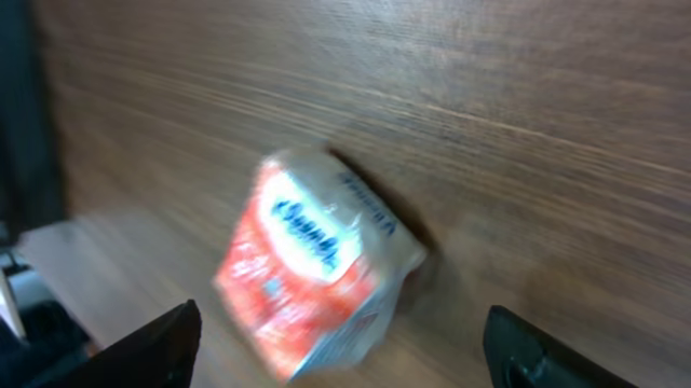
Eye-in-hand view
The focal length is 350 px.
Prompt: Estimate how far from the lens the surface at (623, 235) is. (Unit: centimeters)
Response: 8.2 cm

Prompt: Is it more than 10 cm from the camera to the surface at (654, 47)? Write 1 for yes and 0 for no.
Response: 0

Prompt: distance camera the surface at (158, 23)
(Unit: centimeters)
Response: 16.0 cm

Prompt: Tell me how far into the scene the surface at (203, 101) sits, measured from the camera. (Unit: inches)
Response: 6.2 in

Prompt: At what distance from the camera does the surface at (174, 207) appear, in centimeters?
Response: 20.0 cm

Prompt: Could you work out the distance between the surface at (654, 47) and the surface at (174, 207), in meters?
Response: 0.209 m

